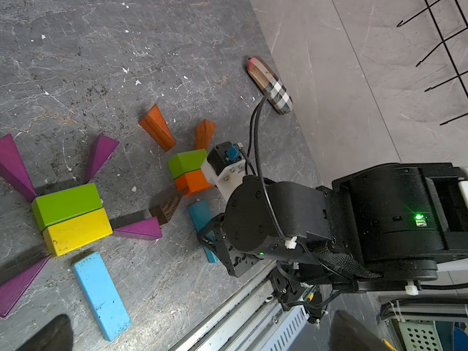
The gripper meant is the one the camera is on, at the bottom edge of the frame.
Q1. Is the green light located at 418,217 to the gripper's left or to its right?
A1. Right for the green light located at 418,217.

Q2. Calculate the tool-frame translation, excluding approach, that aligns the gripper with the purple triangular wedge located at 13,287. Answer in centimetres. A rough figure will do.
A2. You'd move 16 centimetres to the left and 9 centimetres down.

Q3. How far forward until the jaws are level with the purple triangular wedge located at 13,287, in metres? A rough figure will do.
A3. Around 0.10 metres forward.

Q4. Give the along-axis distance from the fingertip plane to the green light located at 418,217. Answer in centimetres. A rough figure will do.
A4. Approx. 9 centimetres.

